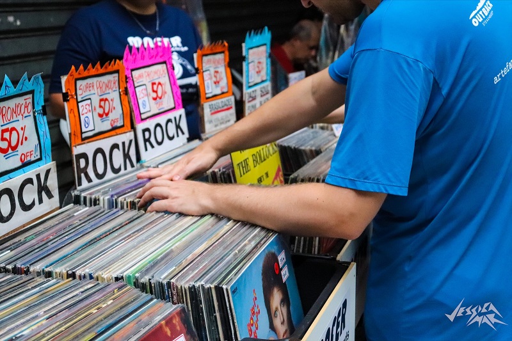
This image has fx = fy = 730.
The point at column 203, row 266 lies at a distance from the album cover with portrait at column 267, row 294 of about 0.2 metres.
The album cover with portrait has a depth from the camera of 2.0 metres.
The camera sees the point at column 355, row 110 at a depth of 1.9 metres.
The camera is separated from the point at column 440, row 23 by 1.9 metres.
From the look of it, the point at column 416, row 112 is 1.9 metres from the camera.
